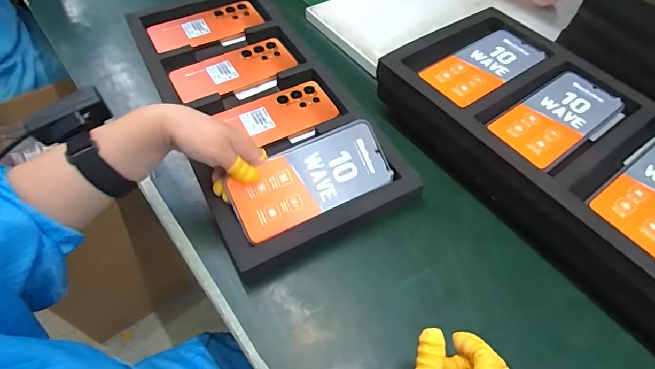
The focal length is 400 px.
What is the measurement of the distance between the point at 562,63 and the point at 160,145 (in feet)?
1.59

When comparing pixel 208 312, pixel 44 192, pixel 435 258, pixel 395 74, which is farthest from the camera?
pixel 208 312

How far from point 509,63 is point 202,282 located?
45.1 centimetres

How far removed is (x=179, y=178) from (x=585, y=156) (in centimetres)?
45.1

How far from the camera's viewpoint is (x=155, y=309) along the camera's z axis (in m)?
1.08

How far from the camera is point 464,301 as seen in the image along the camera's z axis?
0.39 meters

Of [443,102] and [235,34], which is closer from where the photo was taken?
[443,102]

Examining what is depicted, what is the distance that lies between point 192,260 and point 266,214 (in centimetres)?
9.3

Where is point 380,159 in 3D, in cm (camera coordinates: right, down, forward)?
(5.9, -2.8, 44.5)

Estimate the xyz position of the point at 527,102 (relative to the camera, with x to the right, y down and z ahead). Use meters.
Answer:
(0.232, -0.095, 0.462)

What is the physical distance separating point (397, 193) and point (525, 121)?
16.7 cm

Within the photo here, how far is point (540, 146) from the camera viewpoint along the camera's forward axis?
0.42 metres

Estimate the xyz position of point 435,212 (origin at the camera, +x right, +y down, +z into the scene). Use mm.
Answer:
(122, 31, 449)

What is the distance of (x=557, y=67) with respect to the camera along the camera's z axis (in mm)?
498

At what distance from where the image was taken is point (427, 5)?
2.438 ft

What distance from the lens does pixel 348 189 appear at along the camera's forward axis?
43.3cm

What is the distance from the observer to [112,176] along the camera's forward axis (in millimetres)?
376

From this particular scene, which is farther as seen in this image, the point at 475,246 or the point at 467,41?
the point at 467,41

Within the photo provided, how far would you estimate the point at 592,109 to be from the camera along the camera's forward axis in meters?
0.46

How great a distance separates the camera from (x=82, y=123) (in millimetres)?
368

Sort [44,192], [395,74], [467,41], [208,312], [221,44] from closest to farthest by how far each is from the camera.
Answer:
[44,192]
[395,74]
[467,41]
[221,44]
[208,312]

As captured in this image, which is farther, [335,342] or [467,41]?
[467,41]

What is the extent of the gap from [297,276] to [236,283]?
0.06 metres
